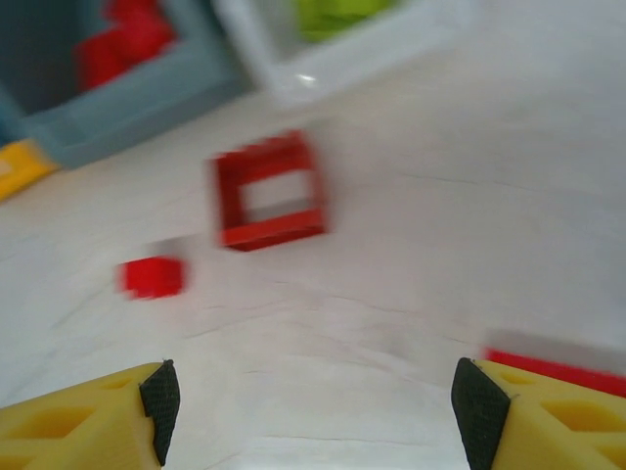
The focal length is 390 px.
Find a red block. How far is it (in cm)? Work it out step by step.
Position in the image: (277, 156)
Edges: (220, 203), (320, 179)
Apparent size = sqrt((320 - 220)^2 + (203 - 179)^2) = 103 px
Actual size: about 6.6 cm
Distance from the camera = focal length * actual size / apparent size = 390 * 6.6 / 103 = 25.0 cm
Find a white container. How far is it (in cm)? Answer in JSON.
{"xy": [300, 72], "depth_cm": 21.9}
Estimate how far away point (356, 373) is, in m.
0.225
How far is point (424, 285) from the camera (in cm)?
22.1
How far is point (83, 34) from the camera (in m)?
0.330
